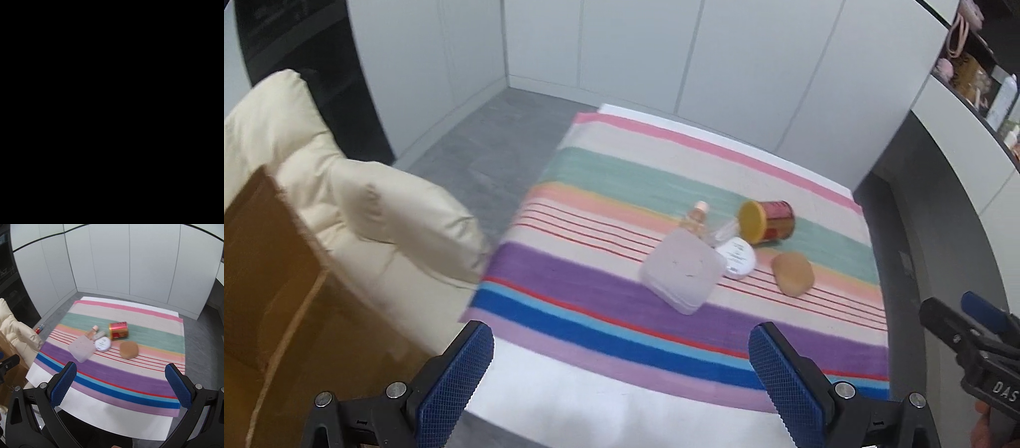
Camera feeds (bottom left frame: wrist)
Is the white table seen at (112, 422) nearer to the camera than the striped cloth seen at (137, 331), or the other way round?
the white table
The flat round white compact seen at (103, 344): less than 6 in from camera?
no
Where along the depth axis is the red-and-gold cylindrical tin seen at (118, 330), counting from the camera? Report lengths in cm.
approx. 35.3 cm
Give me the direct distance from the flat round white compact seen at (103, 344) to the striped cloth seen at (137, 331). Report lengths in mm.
approx. 142 mm
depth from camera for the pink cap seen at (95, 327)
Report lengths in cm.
approx. 40.4 cm
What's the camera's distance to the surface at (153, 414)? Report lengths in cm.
approx. 22.0 cm
